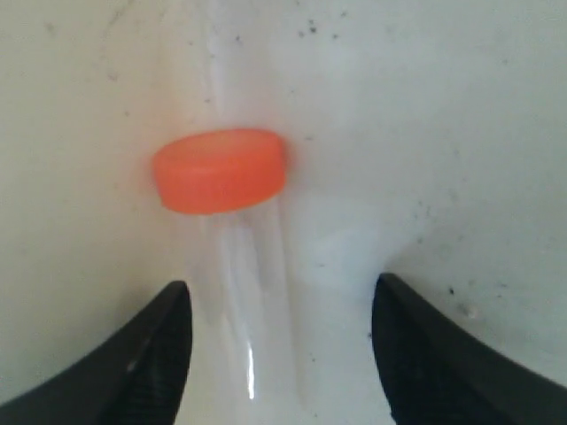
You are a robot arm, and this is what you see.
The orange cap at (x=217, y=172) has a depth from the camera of ninety-eight millimetres.
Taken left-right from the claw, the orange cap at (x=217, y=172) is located fourteen millimetres left.
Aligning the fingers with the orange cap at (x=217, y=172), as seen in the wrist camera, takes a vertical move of forty-two millimetres up.
